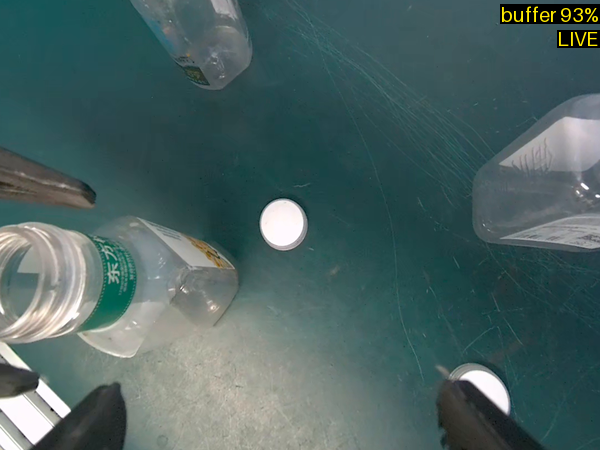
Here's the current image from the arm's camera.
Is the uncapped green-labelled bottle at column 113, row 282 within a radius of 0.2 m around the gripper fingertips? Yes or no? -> Yes
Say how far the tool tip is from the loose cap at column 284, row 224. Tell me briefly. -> Right now, the loose cap at column 284, row 224 is 0.226 m from the gripper tips.
